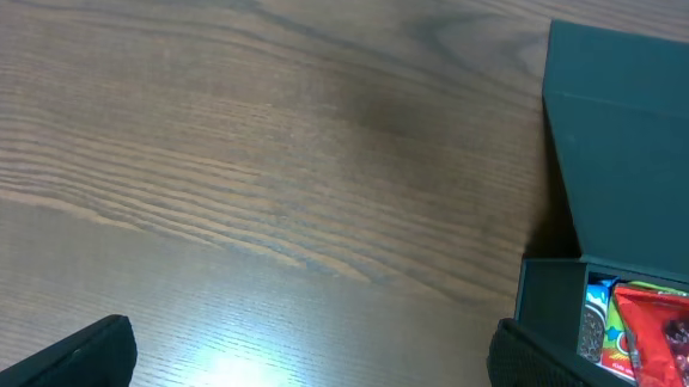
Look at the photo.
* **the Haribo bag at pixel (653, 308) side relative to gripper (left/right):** right
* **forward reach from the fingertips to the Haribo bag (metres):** 0.16
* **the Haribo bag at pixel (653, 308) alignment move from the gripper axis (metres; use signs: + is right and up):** [0.27, -0.13]
